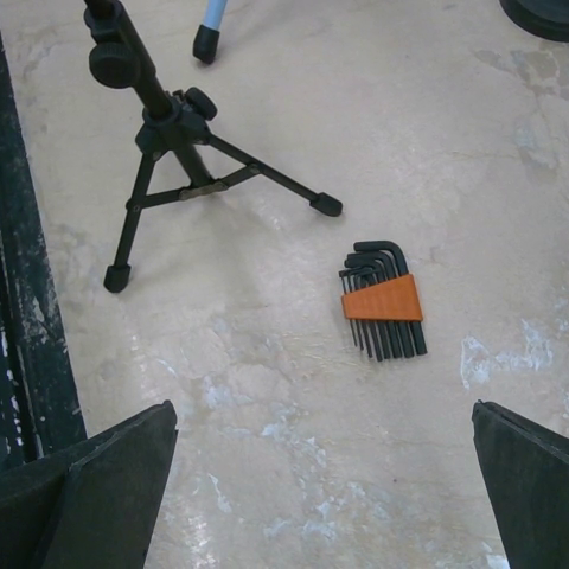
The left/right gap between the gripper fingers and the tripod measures 8.4 cm left.
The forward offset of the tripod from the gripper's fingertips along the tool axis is 20.3 cm.
